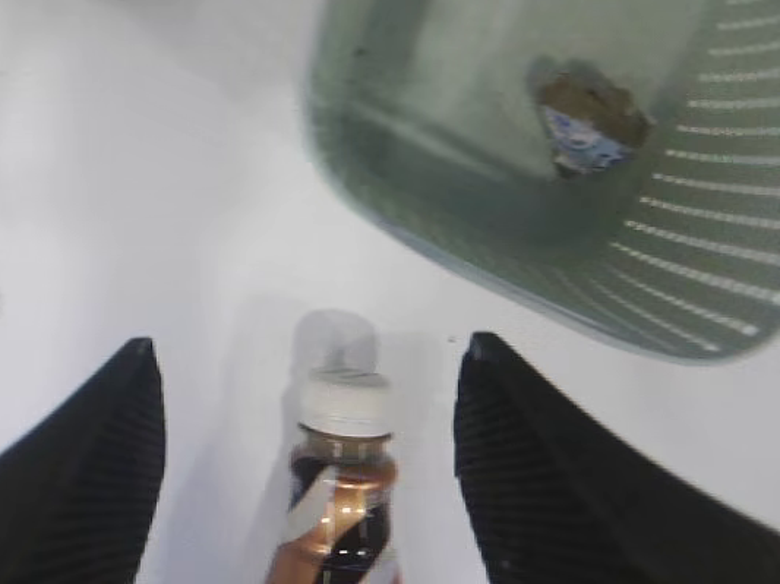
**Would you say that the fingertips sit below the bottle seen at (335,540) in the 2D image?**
no

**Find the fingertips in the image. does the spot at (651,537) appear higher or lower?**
lower

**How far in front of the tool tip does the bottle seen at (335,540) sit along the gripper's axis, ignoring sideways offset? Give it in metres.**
0.067

